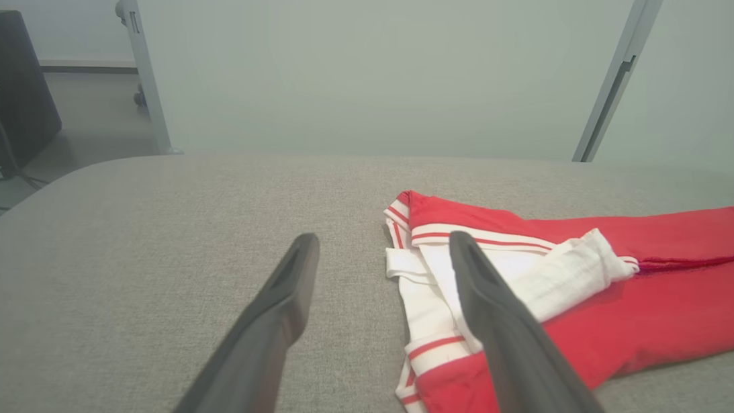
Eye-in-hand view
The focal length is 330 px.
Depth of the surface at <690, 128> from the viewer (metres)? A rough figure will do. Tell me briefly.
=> Approximately 0.80 metres.
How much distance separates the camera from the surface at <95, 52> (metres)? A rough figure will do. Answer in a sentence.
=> It's roughly 2.41 metres from the lens.
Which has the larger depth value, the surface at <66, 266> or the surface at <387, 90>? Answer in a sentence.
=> The surface at <387, 90> is further away.
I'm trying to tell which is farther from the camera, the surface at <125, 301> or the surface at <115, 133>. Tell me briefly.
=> the surface at <115, 133>
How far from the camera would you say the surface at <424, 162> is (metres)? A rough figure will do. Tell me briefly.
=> Close to 0.45 metres.
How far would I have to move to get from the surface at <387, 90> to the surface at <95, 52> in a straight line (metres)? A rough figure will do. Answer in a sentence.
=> I get 2.73 metres.
